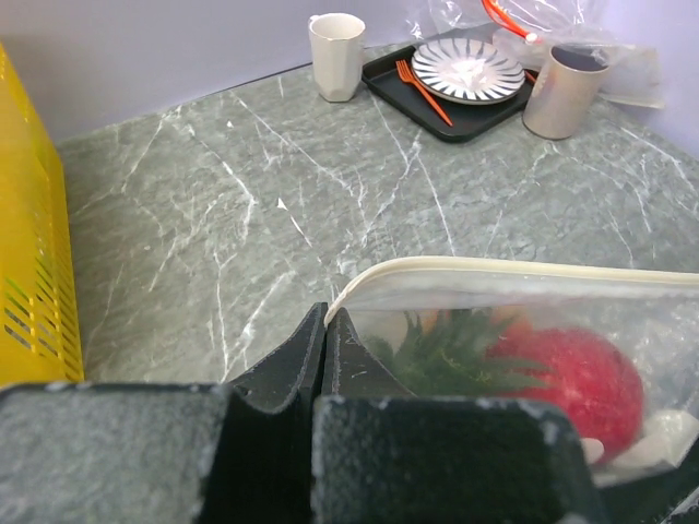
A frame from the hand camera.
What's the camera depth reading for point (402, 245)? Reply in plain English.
Estimated at 21.3 in.

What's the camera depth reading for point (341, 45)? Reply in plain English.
Estimated at 24.5 in.

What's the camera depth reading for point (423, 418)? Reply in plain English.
Estimated at 1.3 in.

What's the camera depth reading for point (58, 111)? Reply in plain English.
Estimated at 24.5 in.

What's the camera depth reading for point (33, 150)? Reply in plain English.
Estimated at 18.6 in.

